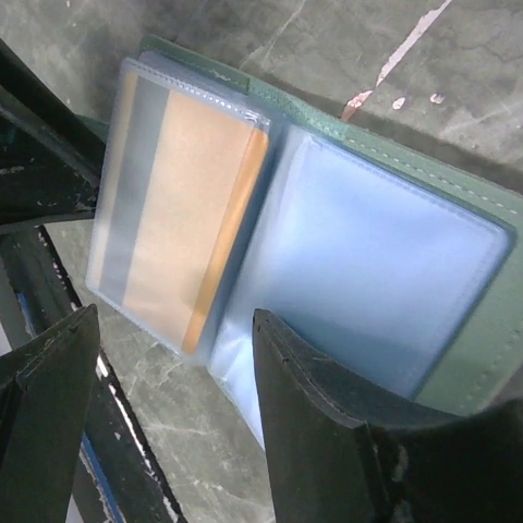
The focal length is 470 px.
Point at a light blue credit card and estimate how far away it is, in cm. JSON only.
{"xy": [375, 262], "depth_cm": 11.5}
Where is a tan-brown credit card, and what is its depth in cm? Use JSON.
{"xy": [184, 207], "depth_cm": 15.1}
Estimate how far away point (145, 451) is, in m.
0.244
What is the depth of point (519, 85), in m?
0.097
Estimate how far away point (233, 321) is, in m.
0.157
